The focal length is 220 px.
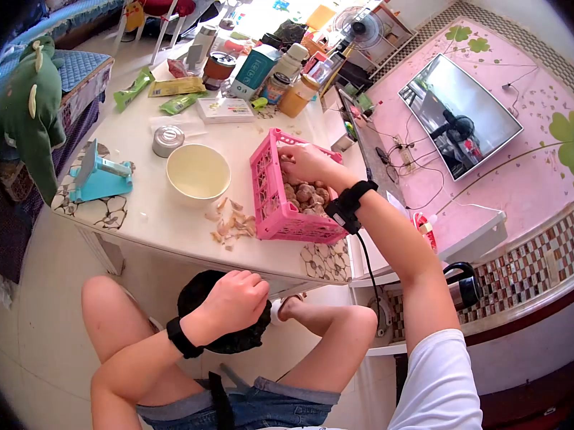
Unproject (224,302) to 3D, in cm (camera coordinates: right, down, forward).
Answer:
(-8.4, 11.7, 27.2)

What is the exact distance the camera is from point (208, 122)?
495 mm

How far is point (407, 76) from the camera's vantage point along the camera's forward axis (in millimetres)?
1874

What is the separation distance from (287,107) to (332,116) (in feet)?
4.039

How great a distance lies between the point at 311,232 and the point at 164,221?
1.002 feet

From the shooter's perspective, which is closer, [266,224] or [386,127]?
[266,224]

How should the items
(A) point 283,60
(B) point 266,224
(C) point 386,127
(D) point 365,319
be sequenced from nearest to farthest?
(B) point 266,224 → (D) point 365,319 → (A) point 283,60 → (C) point 386,127

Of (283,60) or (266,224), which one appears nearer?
(266,224)

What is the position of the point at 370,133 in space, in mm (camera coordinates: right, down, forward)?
(752, -751, 1807)

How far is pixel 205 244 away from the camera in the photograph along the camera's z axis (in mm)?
372

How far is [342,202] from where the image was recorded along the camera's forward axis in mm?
331

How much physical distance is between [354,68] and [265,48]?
92.36 inches

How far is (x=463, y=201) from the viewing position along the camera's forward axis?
1.134 m

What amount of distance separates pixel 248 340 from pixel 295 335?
0.354 metres

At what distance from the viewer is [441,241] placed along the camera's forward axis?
4.186 feet

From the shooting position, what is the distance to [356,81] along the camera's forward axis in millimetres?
2283

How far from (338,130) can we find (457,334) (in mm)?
1720

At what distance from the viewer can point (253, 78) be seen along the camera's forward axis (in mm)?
567

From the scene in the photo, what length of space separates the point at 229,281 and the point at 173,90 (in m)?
0.509

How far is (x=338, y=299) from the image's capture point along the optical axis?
1.172m

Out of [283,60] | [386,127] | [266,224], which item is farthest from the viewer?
[386,127]

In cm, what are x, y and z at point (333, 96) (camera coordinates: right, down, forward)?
(47.7, -125.3, 205.1)
